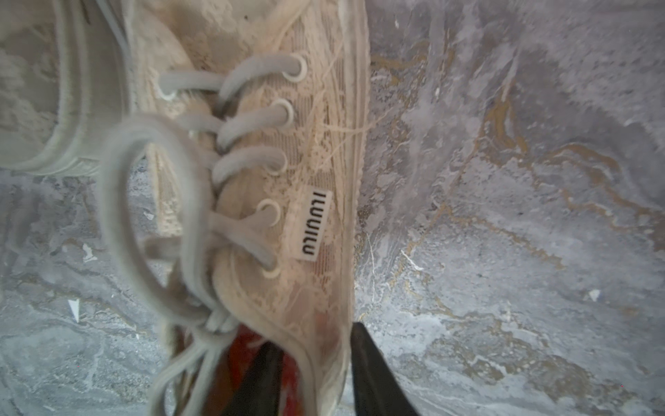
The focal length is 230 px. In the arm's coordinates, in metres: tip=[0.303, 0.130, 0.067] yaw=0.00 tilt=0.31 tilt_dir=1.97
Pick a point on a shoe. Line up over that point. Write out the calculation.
Shoe: pixel (285, 42)
Spot straight below the gripper: (320, 337)
Gap right in the picture: about -0.013 m
Gap up in the picture: about 0.103 m
Picture right, in the arm's axes = (cos(yaw), sin(yaw)) = (cos(0.00), sin(0.00)) = (1.000, 0.000)
Picture up, in the arm's axes = (-sin(yaw), cos(yaw)) = (0.000, 1.000)
Move = gap right * picture right + gap up * picture up = -0.013 * (1.000, 0.000) + 0.103 * (0.000, 1.000) = (-0.013, 0.103) m
New position = tip + move = (0.303, 0.130) + (-0.013, 0.103) = (0.290, 0.233) m
Length of the move = sqrt((-0.013)^2 + 0.103^2) = 0.104 m
Already lined up (within 0.02 m)? 0.104 >= 0.02, so no
